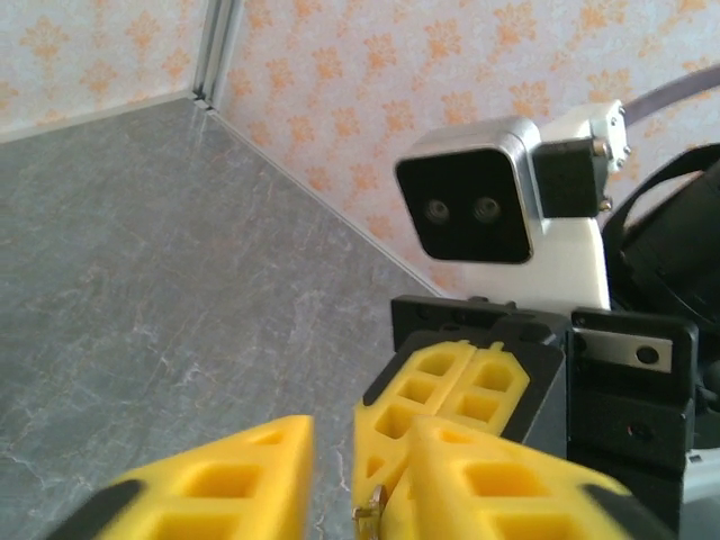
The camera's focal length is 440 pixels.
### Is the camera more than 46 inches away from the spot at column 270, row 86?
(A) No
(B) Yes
A

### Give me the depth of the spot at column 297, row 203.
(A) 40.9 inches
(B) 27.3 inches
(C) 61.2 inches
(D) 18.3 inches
B

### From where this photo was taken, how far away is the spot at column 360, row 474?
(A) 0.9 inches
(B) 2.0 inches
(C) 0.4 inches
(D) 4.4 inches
D

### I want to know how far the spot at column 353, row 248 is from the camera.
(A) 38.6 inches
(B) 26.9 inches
B

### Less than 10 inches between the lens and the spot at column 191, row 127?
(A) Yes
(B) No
B

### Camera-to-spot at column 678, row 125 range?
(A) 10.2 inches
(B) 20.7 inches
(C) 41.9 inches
B

